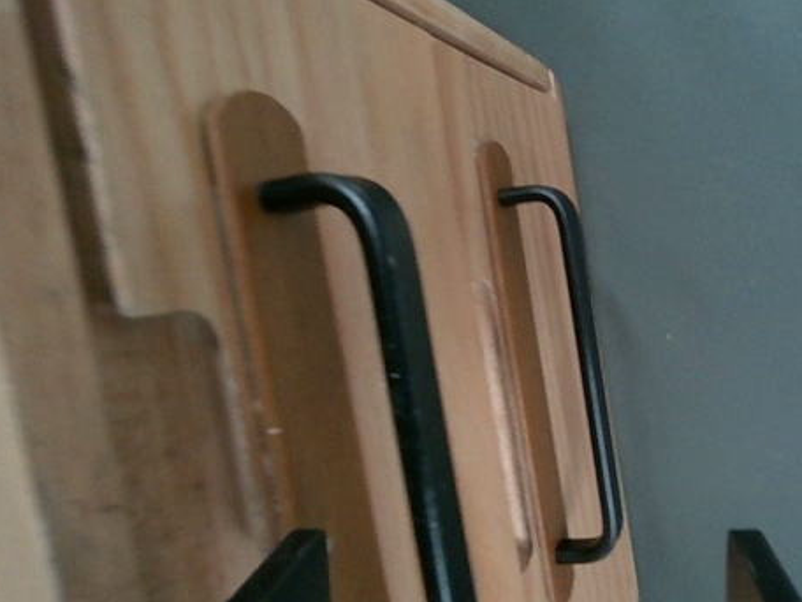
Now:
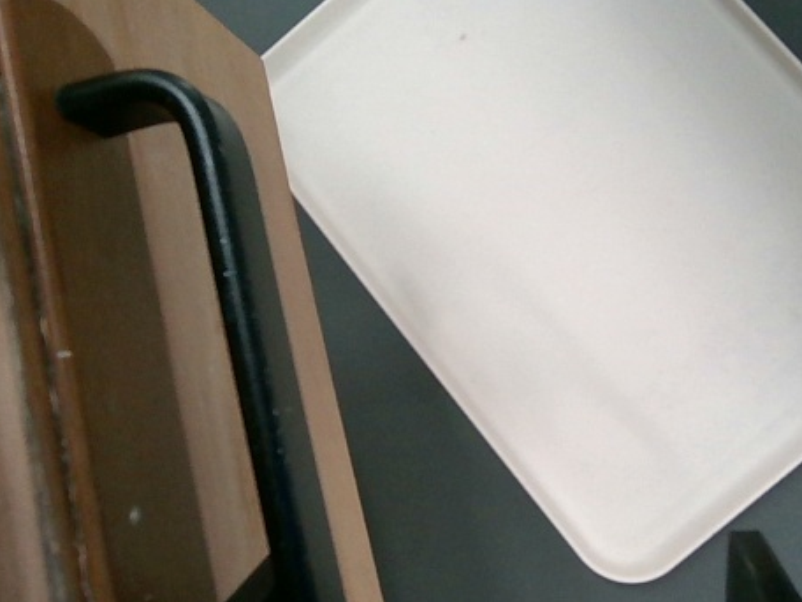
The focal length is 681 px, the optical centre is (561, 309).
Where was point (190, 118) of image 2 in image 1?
moved
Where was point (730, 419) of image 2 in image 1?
out of view
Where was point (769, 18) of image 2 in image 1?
out of view
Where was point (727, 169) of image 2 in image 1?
out of view
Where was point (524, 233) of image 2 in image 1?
out of view
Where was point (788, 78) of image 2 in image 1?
out of view
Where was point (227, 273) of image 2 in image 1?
moved
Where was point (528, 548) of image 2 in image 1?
out of view
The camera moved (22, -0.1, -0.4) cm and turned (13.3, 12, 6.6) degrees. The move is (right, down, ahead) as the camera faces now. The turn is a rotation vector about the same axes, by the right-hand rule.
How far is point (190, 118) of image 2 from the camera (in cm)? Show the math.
In image 1: it moved, so can't triangulate
Estimated depth: about 12.5 cm
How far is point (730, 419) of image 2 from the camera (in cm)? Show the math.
In image 1: out of view, so can't triangulate
Estimated depth: about 37.4 cm
